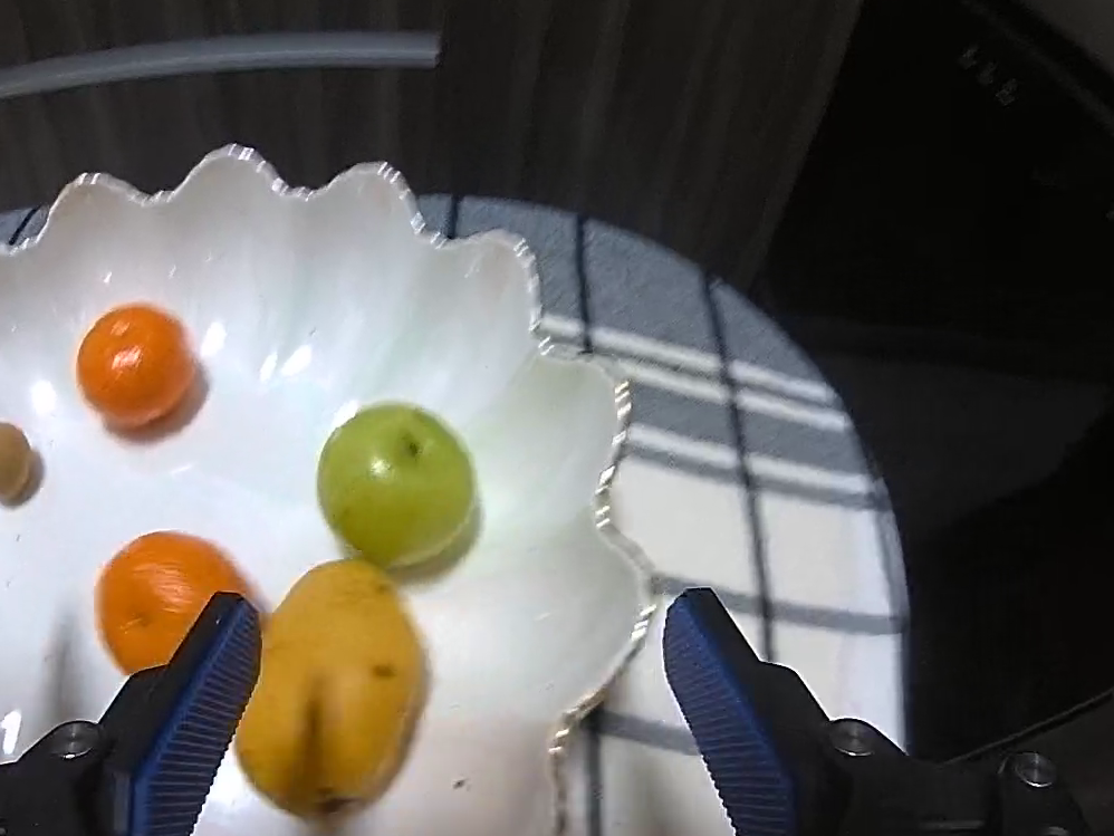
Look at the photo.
Jaw opening for the green apple at column 392, row 482 in centimetres? Digits only.
4.7
how far is the yellow mango at column 336, row 703 from the green apple at column 392, row 482 in real life
Give it in centimetres. Digits only.
6.2
Which one's further back, the yellow mango at column 336, row 703 or the green apple at column 392, row 482?
green apple
Depth estimate for the white scalloped bowl at column 317, row 306, please. Give it in centimetres. Digits only.
25.7
